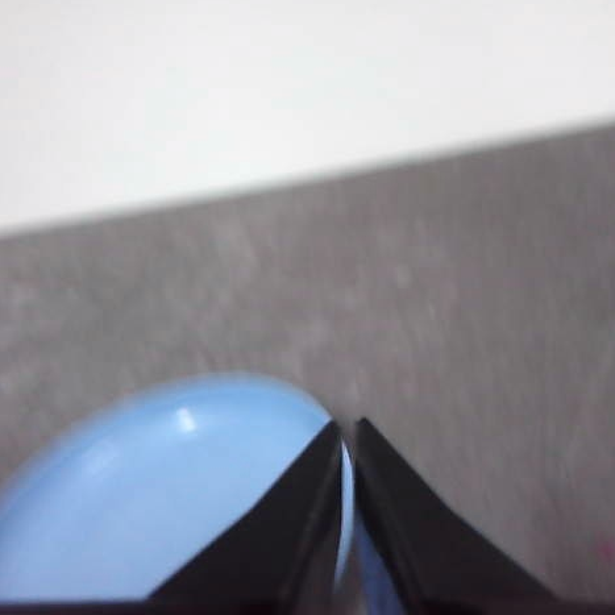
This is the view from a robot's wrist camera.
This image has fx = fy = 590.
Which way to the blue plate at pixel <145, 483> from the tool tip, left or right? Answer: My answer: left.
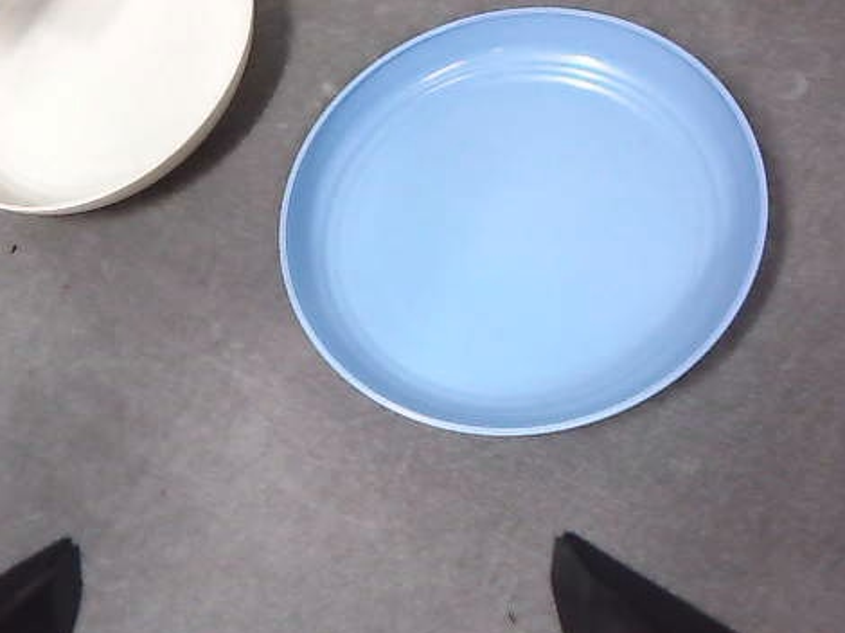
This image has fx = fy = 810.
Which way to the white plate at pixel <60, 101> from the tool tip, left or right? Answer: My answer: left.
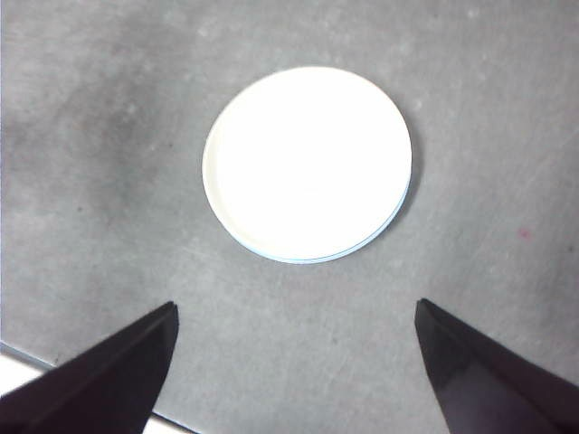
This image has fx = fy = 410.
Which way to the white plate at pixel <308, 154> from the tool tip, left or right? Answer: My answer: right.
